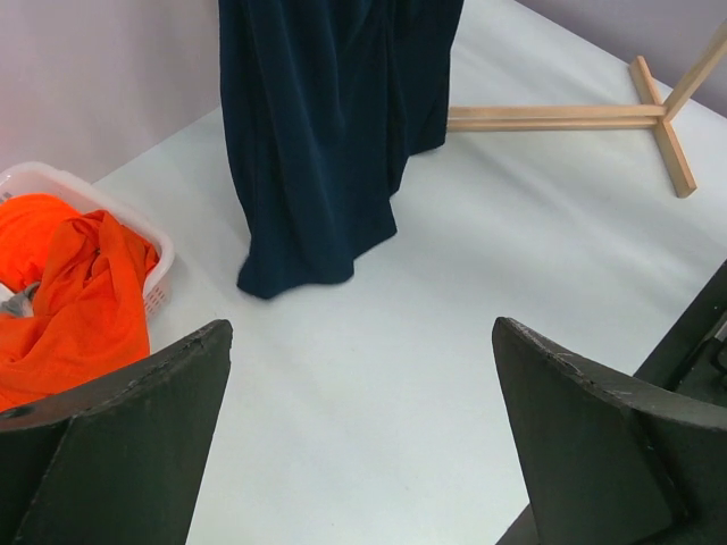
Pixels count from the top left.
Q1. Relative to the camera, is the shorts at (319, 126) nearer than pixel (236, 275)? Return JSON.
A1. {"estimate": true}

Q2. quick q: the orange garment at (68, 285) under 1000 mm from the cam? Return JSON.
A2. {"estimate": true}

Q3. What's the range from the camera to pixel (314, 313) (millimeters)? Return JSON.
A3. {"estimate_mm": 555}

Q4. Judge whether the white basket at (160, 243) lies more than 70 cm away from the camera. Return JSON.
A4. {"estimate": false}

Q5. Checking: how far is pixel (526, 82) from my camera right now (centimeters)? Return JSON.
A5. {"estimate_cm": 73.2}

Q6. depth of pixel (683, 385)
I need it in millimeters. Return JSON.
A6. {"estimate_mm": 509}

